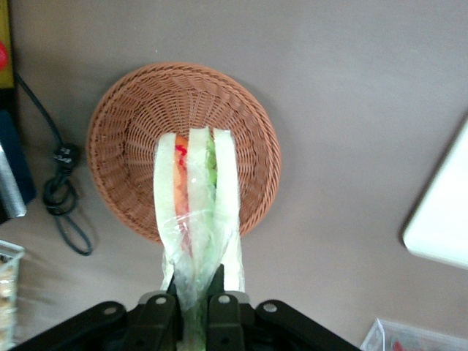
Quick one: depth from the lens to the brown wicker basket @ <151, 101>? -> Approximately 43.3 centimetres
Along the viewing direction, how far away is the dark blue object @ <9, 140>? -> Approximately 43.3 centimetres
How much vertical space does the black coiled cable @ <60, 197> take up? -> Approximately 2.9 centimetres
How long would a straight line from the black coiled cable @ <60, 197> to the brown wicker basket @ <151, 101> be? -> Approximately 25.6 centimetres
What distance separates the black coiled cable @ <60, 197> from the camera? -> Approximately 51.1 centimetres
